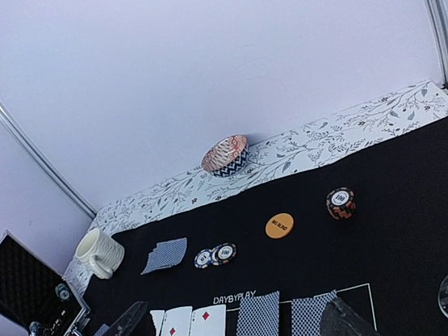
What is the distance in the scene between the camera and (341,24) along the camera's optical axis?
1.512 feet

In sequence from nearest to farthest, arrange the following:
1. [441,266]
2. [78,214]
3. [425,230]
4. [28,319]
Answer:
[441,266], [425,230], [28,319], [78,214]

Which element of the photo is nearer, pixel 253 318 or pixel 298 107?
pixel 253 318

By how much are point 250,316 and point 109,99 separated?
608mm

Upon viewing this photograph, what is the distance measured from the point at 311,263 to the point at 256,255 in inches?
3.68

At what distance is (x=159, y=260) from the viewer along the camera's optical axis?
20.49 inches

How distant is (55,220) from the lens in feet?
2.730

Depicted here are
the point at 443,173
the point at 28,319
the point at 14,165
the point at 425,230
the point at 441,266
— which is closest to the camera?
the point at 441,266

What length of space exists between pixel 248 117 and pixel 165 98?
0.203 metres

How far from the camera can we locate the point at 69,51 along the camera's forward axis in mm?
593

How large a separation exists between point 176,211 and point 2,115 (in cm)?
73.0

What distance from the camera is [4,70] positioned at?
64.7cm

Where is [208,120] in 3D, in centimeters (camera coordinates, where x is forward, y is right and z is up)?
(65.8, -3.7, 11.4)

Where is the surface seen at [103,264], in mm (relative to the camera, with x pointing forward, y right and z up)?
(559, -275, -217)

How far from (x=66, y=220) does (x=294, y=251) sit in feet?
2.761

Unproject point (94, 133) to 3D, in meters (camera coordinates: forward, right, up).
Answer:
(0.746, -0.383, 0.102)

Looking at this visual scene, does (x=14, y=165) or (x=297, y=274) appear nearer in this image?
(x=297, y=274)

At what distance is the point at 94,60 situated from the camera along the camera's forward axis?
0.602 meters

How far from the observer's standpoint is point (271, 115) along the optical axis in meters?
0.620

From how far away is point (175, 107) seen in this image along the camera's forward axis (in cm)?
65.0

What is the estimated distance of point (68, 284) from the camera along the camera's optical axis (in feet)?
1.962

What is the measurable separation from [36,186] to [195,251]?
69.0cm

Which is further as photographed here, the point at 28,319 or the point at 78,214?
the point at 78,214
